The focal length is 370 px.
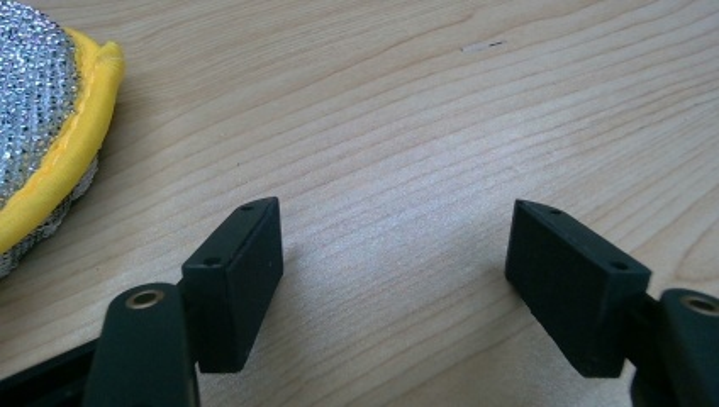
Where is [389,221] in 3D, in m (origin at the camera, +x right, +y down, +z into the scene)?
(0.009, 0.005, 0.116)

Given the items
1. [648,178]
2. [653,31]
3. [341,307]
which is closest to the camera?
[341,307]

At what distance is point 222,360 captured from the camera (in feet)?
0.222

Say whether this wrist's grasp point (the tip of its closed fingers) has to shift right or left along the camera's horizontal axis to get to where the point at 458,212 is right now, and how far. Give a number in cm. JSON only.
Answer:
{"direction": "right", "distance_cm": 2.2}

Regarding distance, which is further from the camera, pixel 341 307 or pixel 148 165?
pixel 148 165

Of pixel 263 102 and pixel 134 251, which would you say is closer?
pixel 134 251

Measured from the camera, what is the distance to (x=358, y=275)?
10.8 cm

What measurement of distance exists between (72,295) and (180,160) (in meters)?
0.051

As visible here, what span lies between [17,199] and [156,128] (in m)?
0.050

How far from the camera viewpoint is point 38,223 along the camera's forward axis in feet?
0.320

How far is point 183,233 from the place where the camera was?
11.3 centimetres

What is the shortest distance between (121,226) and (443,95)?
12.1 centimetres

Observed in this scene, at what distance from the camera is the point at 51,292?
0.341ft

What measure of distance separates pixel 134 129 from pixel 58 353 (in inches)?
3.00

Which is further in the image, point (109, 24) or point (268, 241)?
point (109, 24)

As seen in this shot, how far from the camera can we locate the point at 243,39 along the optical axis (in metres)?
0.158

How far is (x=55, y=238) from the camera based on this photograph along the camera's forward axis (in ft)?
0.371

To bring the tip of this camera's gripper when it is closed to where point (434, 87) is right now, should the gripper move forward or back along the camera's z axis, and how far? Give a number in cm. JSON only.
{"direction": "forward", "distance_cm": 3.1}

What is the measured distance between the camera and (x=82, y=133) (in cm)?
10.5

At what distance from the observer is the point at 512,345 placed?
3.91 inches

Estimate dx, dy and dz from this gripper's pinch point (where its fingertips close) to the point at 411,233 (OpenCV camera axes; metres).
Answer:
(0.006, 0.002, 0.001)

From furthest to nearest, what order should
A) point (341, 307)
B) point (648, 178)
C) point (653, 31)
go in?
point (653, 31)
point (648, 178)
point (341, 307)

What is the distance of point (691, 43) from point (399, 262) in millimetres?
166

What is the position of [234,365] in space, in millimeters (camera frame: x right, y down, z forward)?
(-23, 30, 68)

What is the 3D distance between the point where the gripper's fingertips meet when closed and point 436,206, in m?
0.018

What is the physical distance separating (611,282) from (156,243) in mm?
116

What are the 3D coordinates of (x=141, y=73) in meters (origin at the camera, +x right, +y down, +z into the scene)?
(-0.088, -0.053, 0.148)
